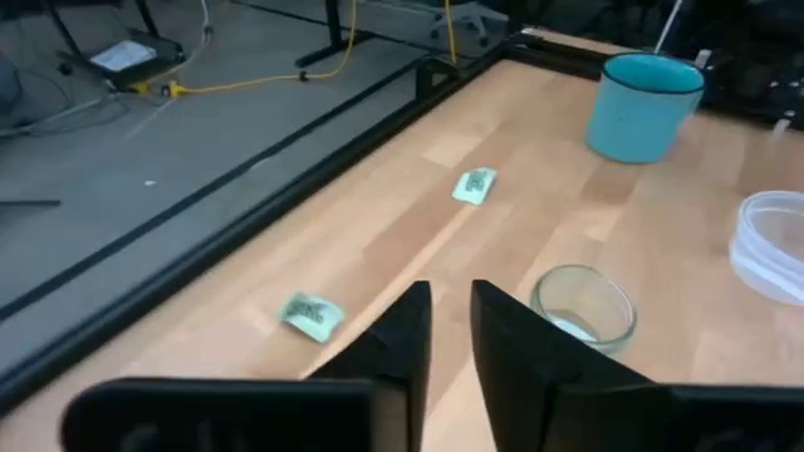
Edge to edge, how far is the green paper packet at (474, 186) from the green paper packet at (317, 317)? Roughly 18.4 centimetres.
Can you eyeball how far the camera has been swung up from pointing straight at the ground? Roughly 46 degrees.
